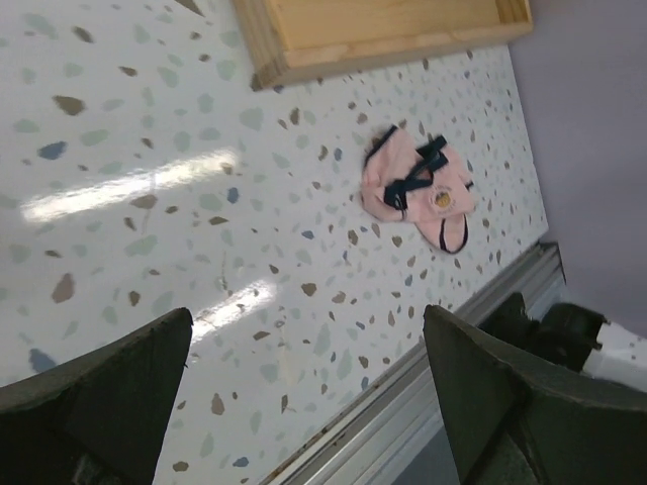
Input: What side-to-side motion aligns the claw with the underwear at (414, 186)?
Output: 0.120 meters right
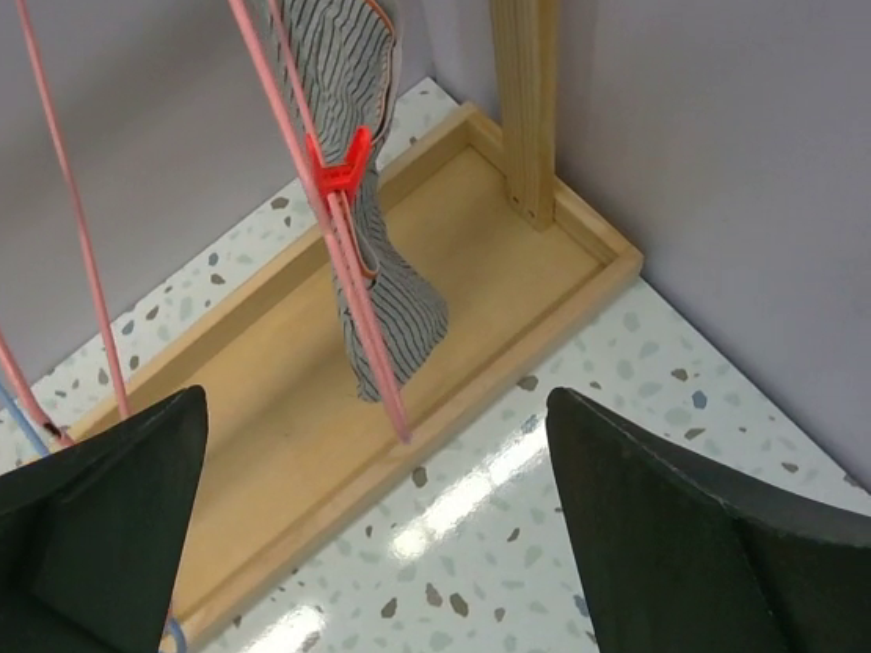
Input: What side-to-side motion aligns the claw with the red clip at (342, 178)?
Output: 0.015 meters left
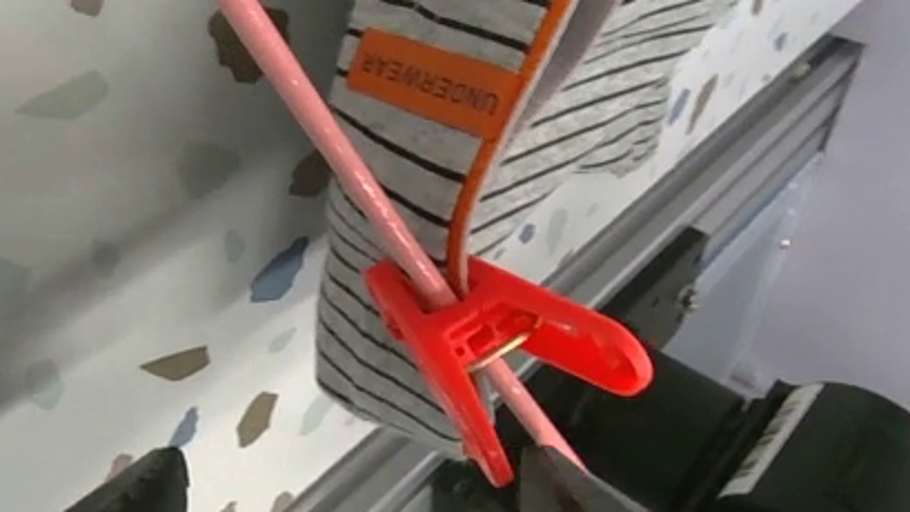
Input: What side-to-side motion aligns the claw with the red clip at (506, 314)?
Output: 0.026 meters right
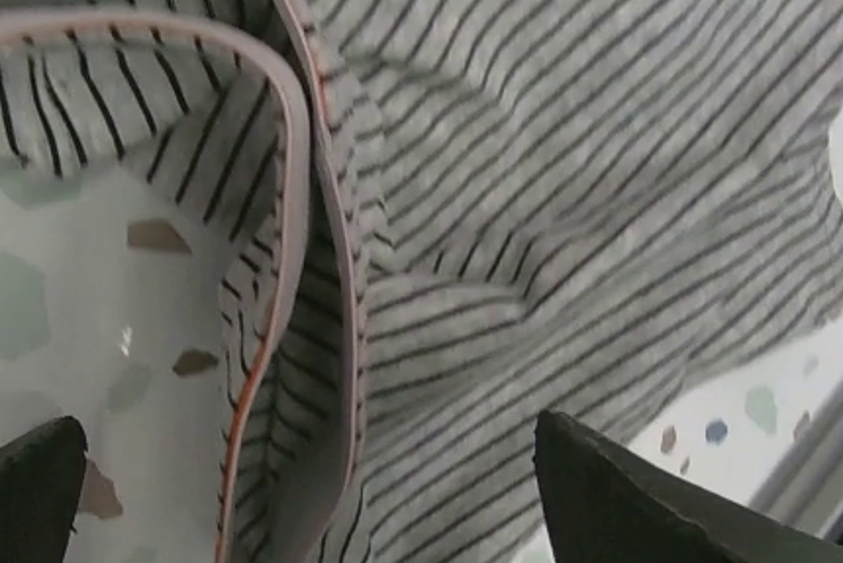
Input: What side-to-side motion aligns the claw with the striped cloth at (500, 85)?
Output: 0.043 meters right
